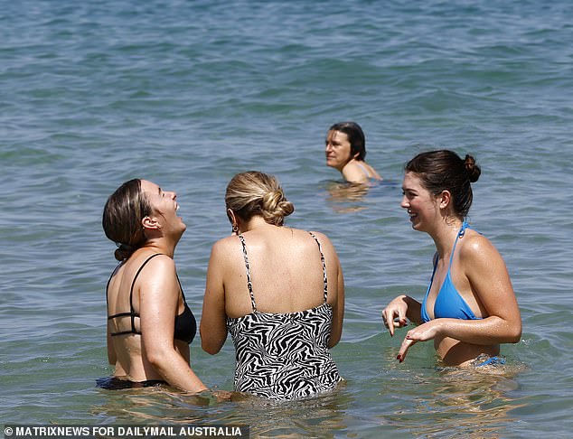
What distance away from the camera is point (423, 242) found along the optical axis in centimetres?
1734

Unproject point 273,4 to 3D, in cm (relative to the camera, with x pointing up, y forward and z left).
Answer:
(563, 5119, 34)

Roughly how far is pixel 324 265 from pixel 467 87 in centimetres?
2453

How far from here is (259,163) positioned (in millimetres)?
24406

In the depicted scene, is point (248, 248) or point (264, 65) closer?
point (248, 248)

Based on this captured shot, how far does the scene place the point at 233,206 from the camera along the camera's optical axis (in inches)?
358

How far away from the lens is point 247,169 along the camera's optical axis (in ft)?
78.4

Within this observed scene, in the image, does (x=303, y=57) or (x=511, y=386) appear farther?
(x=303, y=57)

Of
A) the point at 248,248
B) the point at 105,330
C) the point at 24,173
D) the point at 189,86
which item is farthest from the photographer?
the point at 189,86

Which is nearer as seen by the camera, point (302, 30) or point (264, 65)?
point (264, 65)

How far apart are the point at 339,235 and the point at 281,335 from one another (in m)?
9.16

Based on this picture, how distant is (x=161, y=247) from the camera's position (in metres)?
9.48

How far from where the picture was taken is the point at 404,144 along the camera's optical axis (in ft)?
87.9

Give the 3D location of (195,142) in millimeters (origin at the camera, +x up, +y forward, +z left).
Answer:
(1068, 26953, 1255)

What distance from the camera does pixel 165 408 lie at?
923 centimetres

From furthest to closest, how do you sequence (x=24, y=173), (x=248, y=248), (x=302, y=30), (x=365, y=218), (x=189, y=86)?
(x=302, y=30), (x=189, y=86), (x=24, y=173), (x=365, y=218), (x=248, y=248)

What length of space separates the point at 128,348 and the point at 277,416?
0.81 metres

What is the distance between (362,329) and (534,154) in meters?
11.3

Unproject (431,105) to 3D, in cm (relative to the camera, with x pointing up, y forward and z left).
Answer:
(182, 3100, -230)

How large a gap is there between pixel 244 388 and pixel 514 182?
12.9 meters

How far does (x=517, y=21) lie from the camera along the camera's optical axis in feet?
146

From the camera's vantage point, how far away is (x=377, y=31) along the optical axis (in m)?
42.5

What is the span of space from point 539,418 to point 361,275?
6.26 meters
